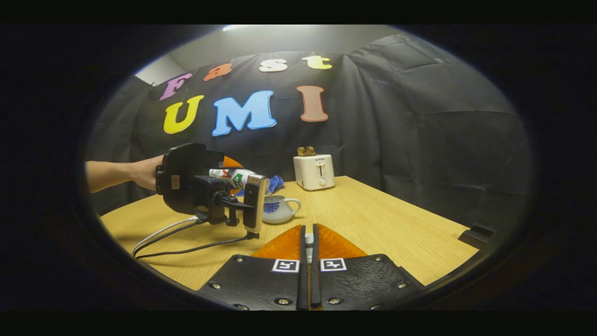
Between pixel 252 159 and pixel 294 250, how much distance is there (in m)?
0.726

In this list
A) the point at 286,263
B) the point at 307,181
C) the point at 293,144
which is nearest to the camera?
the point at 286,263

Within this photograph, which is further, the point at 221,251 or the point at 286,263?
the point at 221,251

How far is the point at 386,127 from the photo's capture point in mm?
614

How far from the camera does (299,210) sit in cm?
37.9

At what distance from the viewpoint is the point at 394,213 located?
271mm

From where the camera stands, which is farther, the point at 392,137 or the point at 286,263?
the point at 392,137

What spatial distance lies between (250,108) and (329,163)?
1.864 ft

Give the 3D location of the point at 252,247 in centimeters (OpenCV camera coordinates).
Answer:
(-8.6, 16.4, 20.8)

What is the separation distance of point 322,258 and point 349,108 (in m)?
0.857

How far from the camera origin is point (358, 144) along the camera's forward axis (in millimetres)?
748

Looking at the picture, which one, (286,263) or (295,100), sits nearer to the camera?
(286,263)

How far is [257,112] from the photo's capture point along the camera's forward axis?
2.355 ft

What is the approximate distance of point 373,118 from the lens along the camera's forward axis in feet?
2.182

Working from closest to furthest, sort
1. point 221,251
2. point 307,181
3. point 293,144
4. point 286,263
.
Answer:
1. point 286,263
2. point 221,251
3. point 307,181
4. point 293,144

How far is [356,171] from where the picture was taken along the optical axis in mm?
773

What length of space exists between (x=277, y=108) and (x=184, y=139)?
2.185 feet

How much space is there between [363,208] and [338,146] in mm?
506

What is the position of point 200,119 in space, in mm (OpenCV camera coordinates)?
(-656, -387, 705)

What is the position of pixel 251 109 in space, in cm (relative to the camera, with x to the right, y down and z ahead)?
(-26.7, -38.7, 71.3)

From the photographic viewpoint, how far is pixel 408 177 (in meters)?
0.540

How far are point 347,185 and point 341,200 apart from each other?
0.179 meters

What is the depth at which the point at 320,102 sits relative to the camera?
0.731 metres
